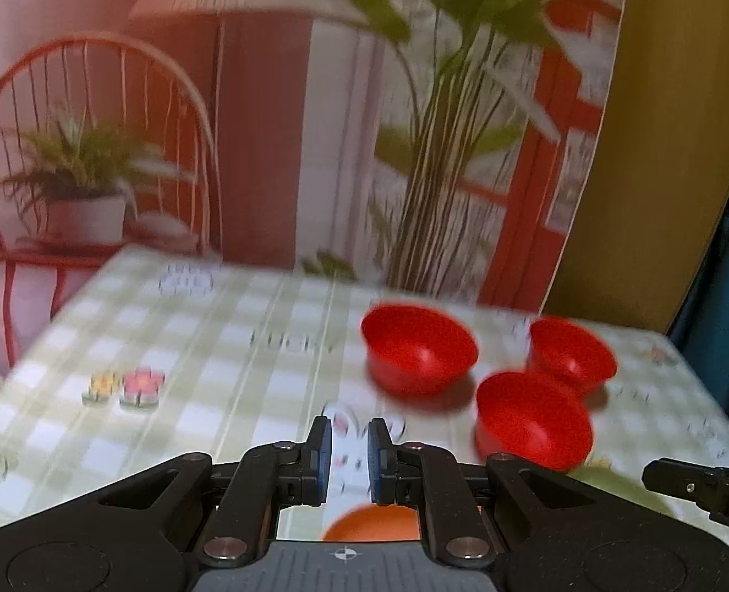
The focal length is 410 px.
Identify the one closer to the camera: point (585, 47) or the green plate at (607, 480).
the green plate at (607, 480)
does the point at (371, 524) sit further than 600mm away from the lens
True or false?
false
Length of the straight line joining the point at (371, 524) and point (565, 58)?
553mm
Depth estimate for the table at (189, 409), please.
326mm
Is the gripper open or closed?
The gripper is partly open, with a gap between its fingers.
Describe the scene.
A black gripper is held over a table with a pale checked covering decorated with cartoon prints. Three red bowls sit on the table, with an orange item and a green item partly hidden behind the gripper. Behind the table is a printed backdrop showing plants and a red chair.
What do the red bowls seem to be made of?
Plastic
